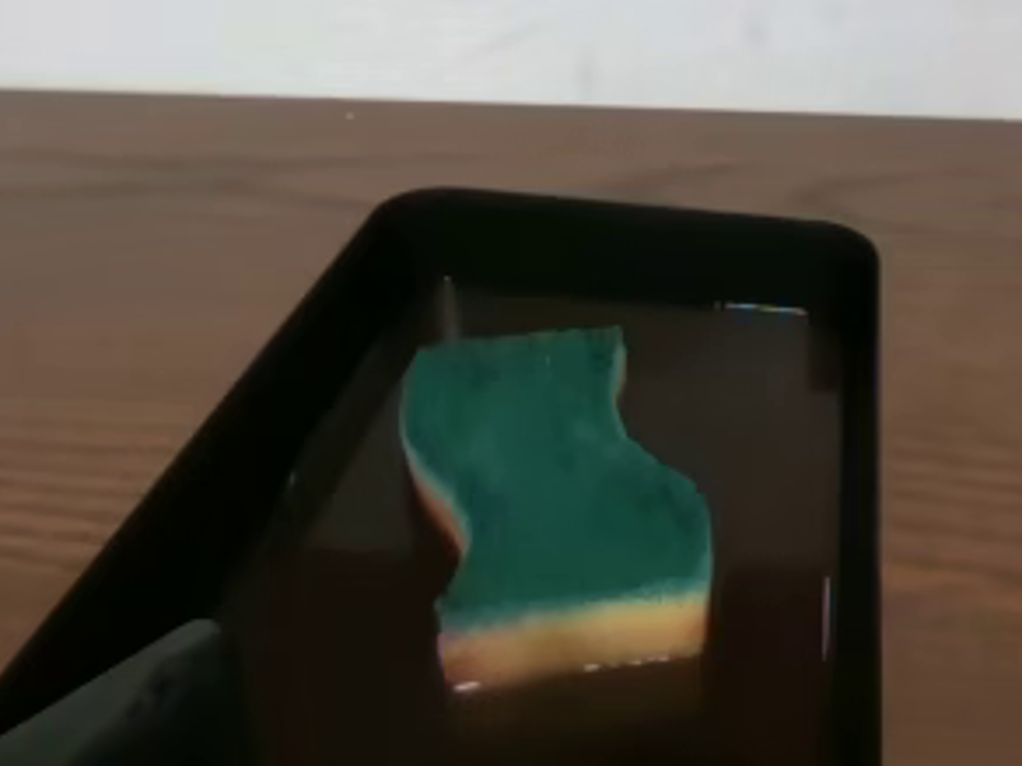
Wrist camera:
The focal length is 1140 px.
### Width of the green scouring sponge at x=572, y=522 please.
Around 2.7 inches across.

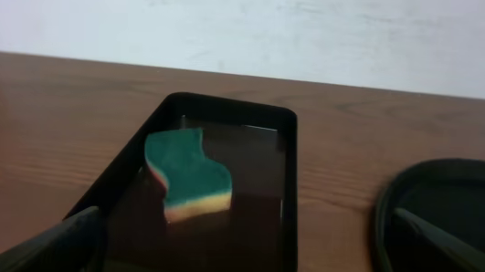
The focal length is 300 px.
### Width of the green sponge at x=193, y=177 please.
Around 2.6 inches across.

